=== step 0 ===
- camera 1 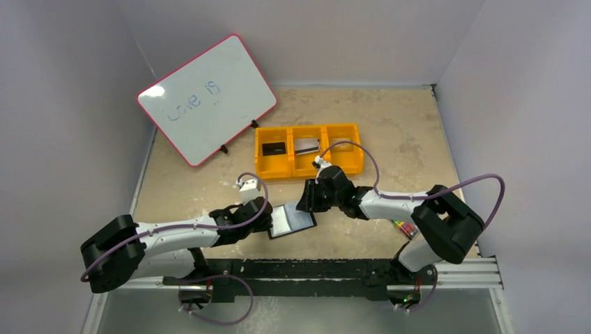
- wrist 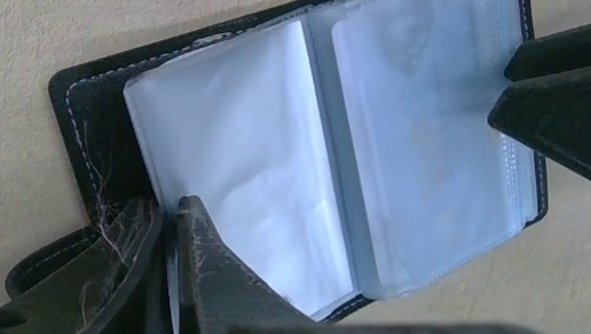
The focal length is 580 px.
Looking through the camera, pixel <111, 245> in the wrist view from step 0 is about 10 centimeters away.
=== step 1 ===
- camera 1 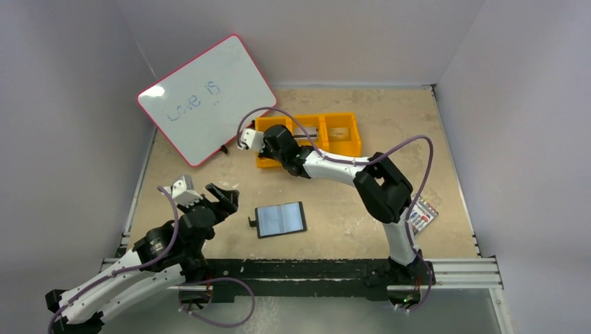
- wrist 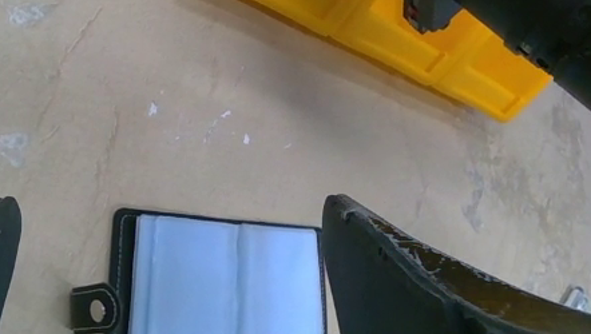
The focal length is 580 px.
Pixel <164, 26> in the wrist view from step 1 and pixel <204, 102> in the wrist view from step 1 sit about 5 centimeters from each other.
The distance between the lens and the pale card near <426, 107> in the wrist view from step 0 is 18 centimeters.
